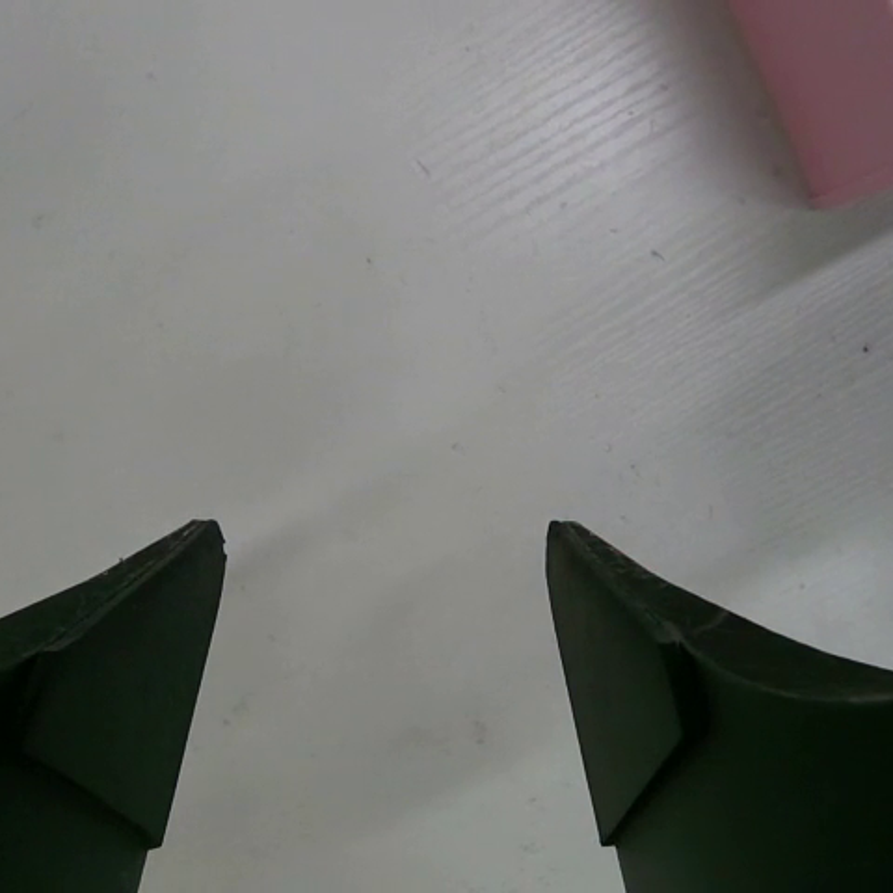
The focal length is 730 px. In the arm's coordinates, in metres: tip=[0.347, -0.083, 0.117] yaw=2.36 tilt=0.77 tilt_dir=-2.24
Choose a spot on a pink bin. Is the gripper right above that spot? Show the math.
Pink bin: at (851, 93)
Going straight down, the gripper lands at: (425, 466)
Gap right in the image ≈ 0.112 m
Gap up in the image ≈ 0.100 m
Image right, in the arm's axes = (cos(yaw), sin(yaw)) = (cos(2.36), sin(2.36)) = (-0.710, 0.704)
Image up, in the arm's axes = (-sin(yaw), cos(yaw)) = (-0.704, -0.710)
Move = gap right × image right + gap up × image up = 0.112 × (-0.710, 0.704) + 0.100 × (-0.704, -0.710) = (-0.150, 0.008) m
Target = tip + move = (0.347, -0.083) + (-0.150, 0.008) = (0.197, -0.075) m
Distance to move = √((-0.150)² + 0.008²) = 0.150 m
Lined up (within 0.02 m)? 0.150 ≥ 0.02, so no
